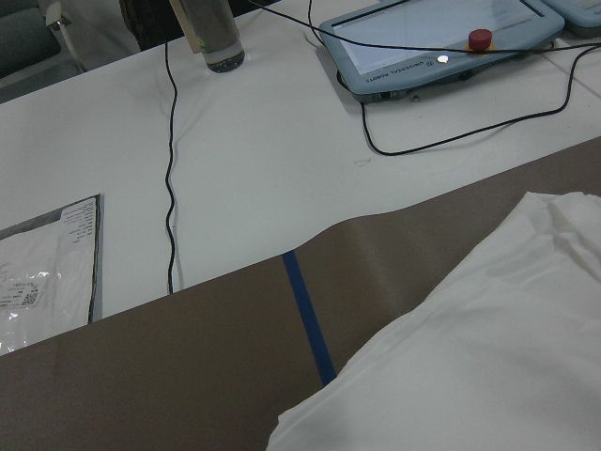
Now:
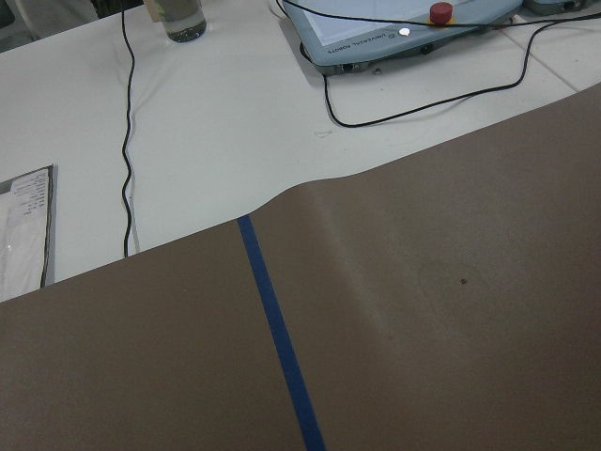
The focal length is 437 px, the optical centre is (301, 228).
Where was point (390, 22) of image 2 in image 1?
[427, 49]
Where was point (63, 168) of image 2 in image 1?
[109, 196]
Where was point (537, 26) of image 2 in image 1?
[580, 50]
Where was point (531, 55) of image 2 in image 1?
[575, 80]
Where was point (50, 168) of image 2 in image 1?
[97, 197]
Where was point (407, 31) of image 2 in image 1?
[445, 58]
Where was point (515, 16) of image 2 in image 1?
[556, 40]
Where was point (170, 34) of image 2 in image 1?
[210, 65]
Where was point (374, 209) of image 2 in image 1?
[420, 247]
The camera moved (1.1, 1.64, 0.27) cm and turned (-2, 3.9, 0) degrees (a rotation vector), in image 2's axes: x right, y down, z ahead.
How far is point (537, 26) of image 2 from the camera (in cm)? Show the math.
In image 1: (580, 50)
Lens distortion: small
With the camera's turn undone = (580, 50) rotated by (2, -3.9, 0) degrees = (543, 39)
Disparity in y = 39 - 26 = 13 px
Pixels from centre = 39 - 228 = -189 px
Depth = (focal length · move down - pixels from centre · move ahead) / disparity = (437 · 1.64 - (-189) · 0.27) / 13 = (716.68 - (-51.03)) / 13 = 767.71 / 13 = 59.1 cm
